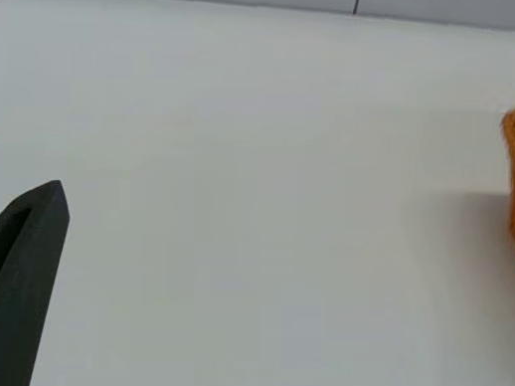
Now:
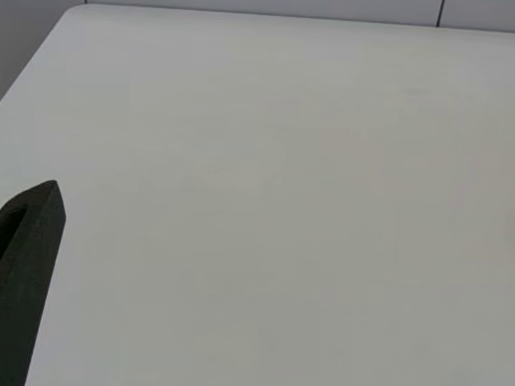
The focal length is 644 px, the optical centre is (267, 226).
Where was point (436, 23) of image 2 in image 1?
[353, 10]
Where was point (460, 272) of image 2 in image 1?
[357, 263]
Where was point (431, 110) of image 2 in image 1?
[342, 106]
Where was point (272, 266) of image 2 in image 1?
[197, 261]
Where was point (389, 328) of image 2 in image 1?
[295, 316]
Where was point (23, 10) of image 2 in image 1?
out of view
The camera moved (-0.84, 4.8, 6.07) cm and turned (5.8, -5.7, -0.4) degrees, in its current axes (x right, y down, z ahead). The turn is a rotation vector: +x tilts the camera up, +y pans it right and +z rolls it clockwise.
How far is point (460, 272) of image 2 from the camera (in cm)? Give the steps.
In image 1: (357, 263)
Lens distortion: small
Without the rotation = (357, 263) rotated by (-5.8, 5.7, 0.4) degrees = (424, 331)
Disparity in y = 331 - 272 = 59 px
Pixels from centre = 331 - 226 = 105 px
Depth = (focal length × move down - pixels from centre × move ahead) / disparity = (644 × 4.8 - 105 × 6.07) / 59 = (3091.2 - 637.35) / 59 = 2453.85 / 59 = 41.6 cm
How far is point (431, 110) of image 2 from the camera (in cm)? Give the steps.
In image 1: (342, 106)
Lens distortion: small
Without the rotation = (342, 106) rotated by (-5.8, 5.7, 0.4) degrees = (407, 172)
Disparity in y = 172 - 110 = 62 px
Pixels from centre = 172 - 226 = -54 px
Depth = (focal length × move down - pixels from centre × move ahead) / disparity = (644 × 4.8 - (-54) × 6.07) / 62 = (3091.2 - (-327.78)) / 62 = 3418.98 / 62 = 55.1 cm
